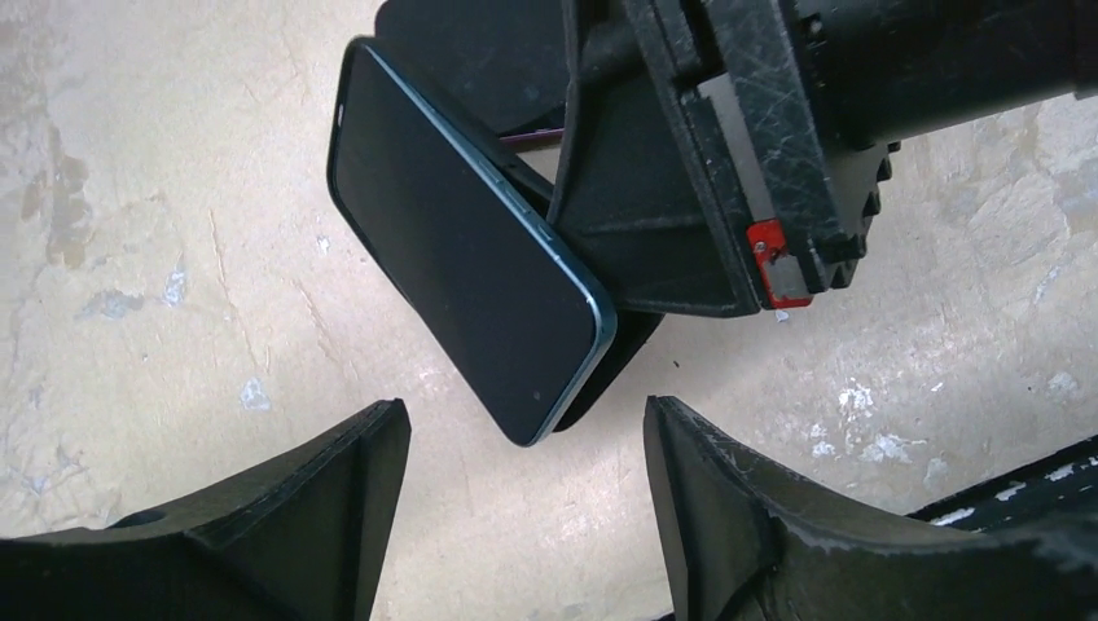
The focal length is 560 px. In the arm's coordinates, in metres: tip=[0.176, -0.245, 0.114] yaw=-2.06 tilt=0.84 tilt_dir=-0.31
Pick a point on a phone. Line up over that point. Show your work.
Phone: pixel (513, 304)
Going straight down, the gripper lands at: (543, 398)
Gap right in the image ≈ -0.009 m
Gap up in the image ≈ 0.028 m
Image right, in the arm's axes = (cos(yaw), sin(yaw)) = (cos(-2.06), sin(-2.06)) = (-0.470, -0.883)
Image up, in the arm's axes = (-sin(yaw), cos(yaw)) = (0.883, -0.470)
Move = gap right × image right + gap up × image up = -0.009 × (-0.470, -0.883) + 0.028 × (0.883, -0.470) = (0.029, -0.005) m
Target = tip + move = (0.176, -0.245) + (0.029, -0.005) = (0.205, -0.250) m
Distance to move = √(0.029² + (-0.005)²) = 0.029 m
Already lined up (within 0.02 m)? 0.029 ≥ 0.02, so no
